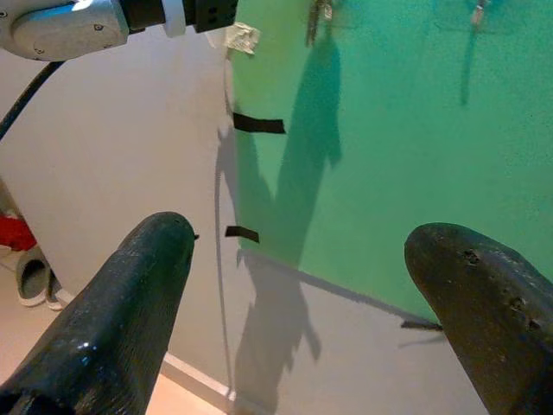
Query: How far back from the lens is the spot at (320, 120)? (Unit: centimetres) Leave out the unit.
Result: 32.3
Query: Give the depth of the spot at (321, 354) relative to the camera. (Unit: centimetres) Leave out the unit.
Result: 52.1
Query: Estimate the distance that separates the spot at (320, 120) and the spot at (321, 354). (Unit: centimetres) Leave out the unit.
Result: 36.3
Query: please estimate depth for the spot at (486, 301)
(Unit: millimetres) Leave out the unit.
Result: 69
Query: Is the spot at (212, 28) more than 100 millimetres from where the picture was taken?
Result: yes
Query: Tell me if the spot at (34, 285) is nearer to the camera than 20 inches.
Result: no
